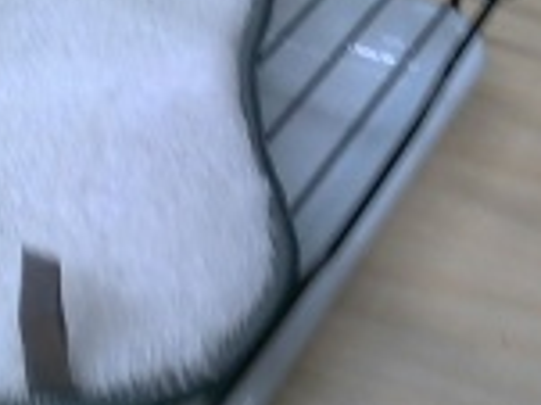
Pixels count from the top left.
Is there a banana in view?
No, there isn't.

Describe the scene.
A fuzzy white item with a dark edge and a brown strip lies on a dark wire rack. Under the rack is a pale tray, and a light wood-look surface shows on the right. The picture is rather blurry.

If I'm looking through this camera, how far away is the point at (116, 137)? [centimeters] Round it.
18

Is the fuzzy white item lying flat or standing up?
It is lying flat.

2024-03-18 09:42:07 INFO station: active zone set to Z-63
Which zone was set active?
Z-63

